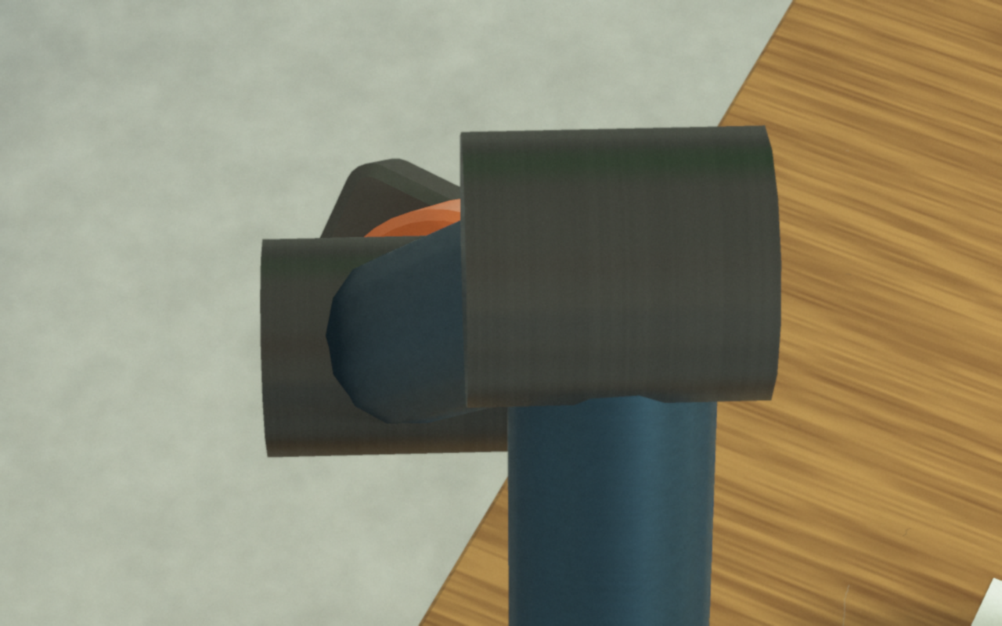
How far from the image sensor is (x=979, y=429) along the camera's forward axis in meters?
1.15

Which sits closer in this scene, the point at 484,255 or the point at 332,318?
the point at 484,255

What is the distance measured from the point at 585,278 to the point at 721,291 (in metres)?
0.03

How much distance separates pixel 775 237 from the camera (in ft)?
1.97

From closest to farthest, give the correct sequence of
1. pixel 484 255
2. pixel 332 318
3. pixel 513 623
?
pixel 484 255 < pixel 513 623 < pixel 332 318

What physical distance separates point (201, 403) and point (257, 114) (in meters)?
0.30

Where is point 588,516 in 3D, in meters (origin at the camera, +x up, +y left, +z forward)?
(-0.042, -0.018, 0.633)

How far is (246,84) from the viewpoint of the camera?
254.6 centimetres

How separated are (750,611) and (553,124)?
4.742 feet

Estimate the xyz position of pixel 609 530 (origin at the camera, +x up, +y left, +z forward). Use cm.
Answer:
(-4.5, -2.3, 63.5)

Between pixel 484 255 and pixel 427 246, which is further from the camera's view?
pixel 427 246

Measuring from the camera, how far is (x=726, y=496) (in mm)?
1132

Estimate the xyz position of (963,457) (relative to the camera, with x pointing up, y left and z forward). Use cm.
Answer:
(-5.4, -17.3, 114.4)

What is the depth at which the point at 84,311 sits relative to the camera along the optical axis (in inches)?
94.12

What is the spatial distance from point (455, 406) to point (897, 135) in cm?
56.6

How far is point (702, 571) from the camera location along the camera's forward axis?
0.65 m

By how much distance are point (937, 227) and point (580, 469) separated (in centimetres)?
61.2

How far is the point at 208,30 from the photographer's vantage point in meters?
2.58

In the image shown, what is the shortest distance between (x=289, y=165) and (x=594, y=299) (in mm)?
1902

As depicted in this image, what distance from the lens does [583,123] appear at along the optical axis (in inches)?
99.27

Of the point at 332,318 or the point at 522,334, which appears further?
the point at 332,318

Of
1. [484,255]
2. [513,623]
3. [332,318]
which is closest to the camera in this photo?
[484,255]

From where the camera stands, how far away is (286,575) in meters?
2.23
